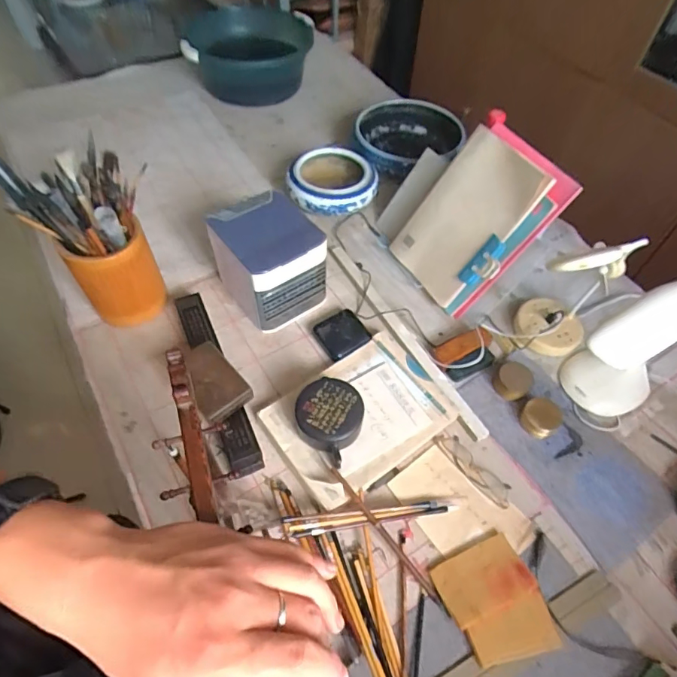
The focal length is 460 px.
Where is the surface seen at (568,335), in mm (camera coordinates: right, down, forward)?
(419, -5, 840)

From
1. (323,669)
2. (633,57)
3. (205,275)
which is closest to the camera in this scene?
(323,669)

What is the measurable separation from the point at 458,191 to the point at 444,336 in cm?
28.0

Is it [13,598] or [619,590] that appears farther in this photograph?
[619,590]

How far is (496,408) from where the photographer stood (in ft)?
2.549

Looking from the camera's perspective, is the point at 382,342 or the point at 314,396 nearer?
the point at 314,396

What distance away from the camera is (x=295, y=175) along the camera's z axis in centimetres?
101.5

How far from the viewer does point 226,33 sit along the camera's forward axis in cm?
150.3

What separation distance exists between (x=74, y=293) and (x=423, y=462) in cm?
69.9

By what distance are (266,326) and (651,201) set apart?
120.7cm

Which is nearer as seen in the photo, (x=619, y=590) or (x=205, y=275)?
(x=619, y=590)

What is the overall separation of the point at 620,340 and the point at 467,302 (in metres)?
0.394

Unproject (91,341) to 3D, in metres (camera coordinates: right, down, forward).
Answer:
(-0.443, 0.006, 0.827)

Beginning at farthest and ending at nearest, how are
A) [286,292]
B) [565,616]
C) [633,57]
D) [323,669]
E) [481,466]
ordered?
[633,57], [286,292], [481,466], [565,616], [323,669]

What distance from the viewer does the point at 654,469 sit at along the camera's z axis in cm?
71.7

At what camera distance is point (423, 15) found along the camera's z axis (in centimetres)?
171.8

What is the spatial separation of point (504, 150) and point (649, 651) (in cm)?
78.4

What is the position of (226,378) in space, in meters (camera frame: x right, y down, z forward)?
(-0.169, 0.060, 0.693)

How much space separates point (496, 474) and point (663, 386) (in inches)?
14.67

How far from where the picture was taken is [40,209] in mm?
660

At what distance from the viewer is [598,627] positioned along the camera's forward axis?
0.591 m

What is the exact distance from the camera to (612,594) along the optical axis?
61.5cm

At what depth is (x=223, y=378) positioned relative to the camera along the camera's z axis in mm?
693
